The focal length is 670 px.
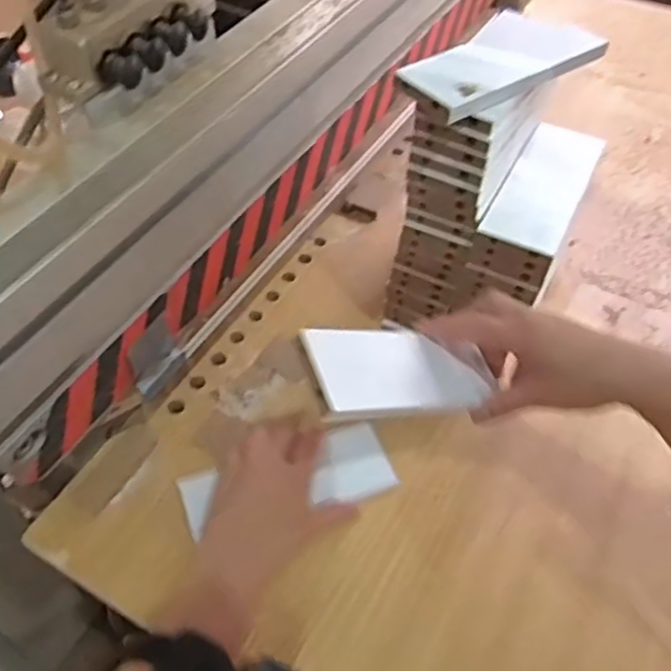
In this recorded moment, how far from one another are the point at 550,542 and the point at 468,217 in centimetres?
26.9

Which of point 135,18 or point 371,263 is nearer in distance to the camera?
point 135,18

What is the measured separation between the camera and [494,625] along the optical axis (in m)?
0.497

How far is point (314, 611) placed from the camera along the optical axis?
48.3cm

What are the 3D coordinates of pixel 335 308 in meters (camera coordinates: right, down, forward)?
(0.000, -0.026, 0.672)

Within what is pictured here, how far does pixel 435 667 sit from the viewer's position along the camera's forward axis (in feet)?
1.549

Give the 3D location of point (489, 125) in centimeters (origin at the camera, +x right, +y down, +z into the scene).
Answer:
(10.7, -14.7, 48.3)

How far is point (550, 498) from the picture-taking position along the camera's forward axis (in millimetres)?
567

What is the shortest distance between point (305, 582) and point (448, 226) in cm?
29.6

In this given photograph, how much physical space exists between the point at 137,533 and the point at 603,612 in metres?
0.360

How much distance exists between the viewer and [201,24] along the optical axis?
478 millimetres

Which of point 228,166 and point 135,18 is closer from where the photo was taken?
point 135,18

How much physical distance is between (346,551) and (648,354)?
25.5 centimetres

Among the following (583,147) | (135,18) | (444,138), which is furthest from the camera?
(583,147)

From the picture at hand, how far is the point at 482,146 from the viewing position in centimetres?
49.3

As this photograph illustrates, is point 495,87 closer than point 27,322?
No

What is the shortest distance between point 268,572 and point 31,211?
29.7cm

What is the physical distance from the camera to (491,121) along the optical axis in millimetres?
482

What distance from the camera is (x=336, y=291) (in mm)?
690

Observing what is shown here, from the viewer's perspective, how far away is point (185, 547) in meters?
0.502

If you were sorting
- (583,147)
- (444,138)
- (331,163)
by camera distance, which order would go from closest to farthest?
(444,138) < (583,147) < (331,163)

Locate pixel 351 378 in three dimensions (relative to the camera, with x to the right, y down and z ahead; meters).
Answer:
(0.010, 0.027, 0.421)

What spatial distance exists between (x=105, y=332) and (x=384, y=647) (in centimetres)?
30.3
